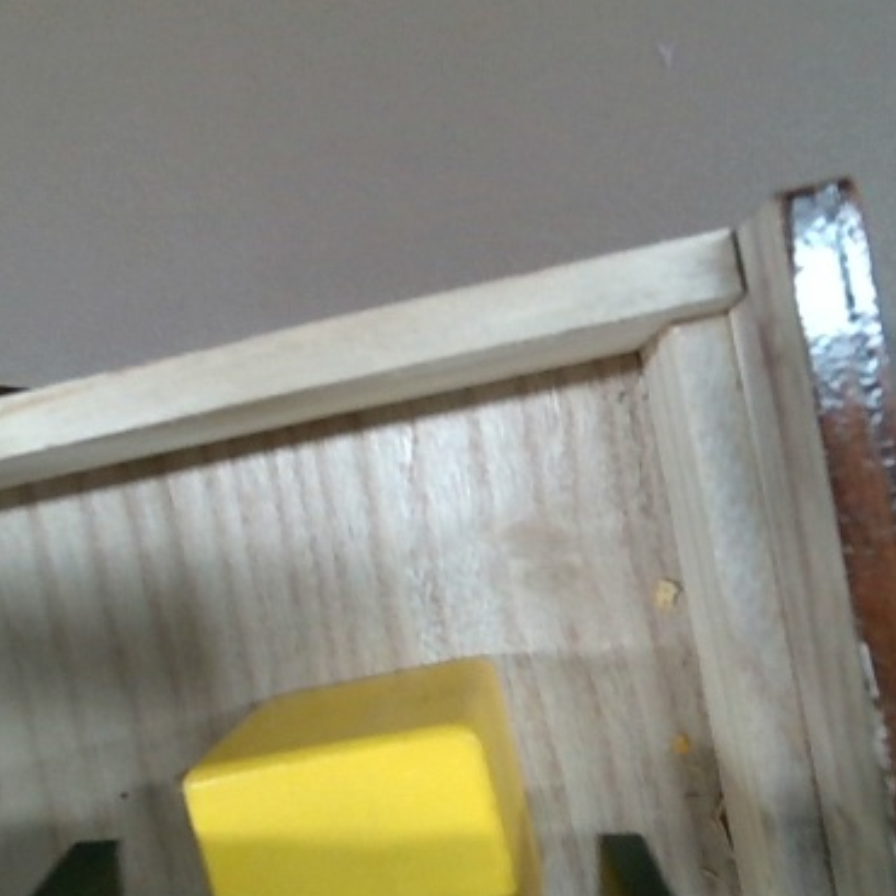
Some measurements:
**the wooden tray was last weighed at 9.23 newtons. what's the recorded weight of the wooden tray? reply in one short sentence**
the wooden tray weighs 9.23 newtons.

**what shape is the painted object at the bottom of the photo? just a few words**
a block with rounded edges

**Does the yellow block at pixel column 369, row 851 lie closer than 6 centimeters to the tips of the claw? Write 1 for yes and 0 for no.**
1

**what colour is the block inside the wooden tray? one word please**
yellow

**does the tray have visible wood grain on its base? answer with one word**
yes

